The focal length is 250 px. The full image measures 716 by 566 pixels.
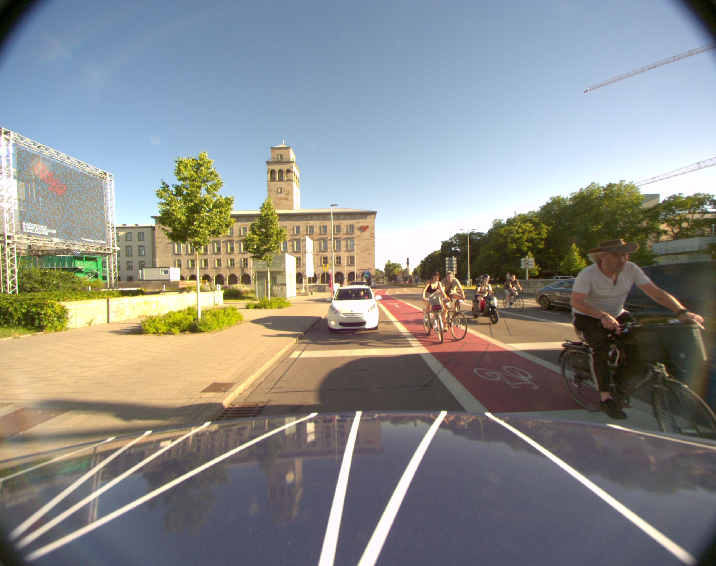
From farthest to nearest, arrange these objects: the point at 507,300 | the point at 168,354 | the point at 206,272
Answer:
the point at 206,272 → the point at 507,300 → the point at 168,354

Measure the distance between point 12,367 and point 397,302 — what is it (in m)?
17.3

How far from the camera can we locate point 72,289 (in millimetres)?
14586

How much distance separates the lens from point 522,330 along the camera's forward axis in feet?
25.3

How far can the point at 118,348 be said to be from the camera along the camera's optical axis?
637 centimetres

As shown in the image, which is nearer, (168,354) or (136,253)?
(168,354)

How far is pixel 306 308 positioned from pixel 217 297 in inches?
242

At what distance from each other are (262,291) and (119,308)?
502 inches

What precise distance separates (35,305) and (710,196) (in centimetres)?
9999

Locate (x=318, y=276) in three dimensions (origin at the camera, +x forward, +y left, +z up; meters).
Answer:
(70.54, 11.62, 2.62)

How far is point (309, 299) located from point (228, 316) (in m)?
14.1

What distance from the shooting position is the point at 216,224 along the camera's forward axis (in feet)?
29.5

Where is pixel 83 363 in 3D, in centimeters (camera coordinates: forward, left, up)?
(525, 577, -161)

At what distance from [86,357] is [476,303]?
11003mm

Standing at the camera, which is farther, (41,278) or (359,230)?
(359,230)

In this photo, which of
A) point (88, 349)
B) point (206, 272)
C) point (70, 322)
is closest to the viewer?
point (88, 349)

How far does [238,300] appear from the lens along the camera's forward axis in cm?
2273

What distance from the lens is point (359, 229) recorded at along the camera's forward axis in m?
67.2

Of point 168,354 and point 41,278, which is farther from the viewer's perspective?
point 41,278

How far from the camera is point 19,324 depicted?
302 inches

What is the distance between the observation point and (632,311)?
2.42 m

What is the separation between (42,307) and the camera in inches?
303

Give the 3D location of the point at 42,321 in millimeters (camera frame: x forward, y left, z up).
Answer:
(7657, 9648, -1078)
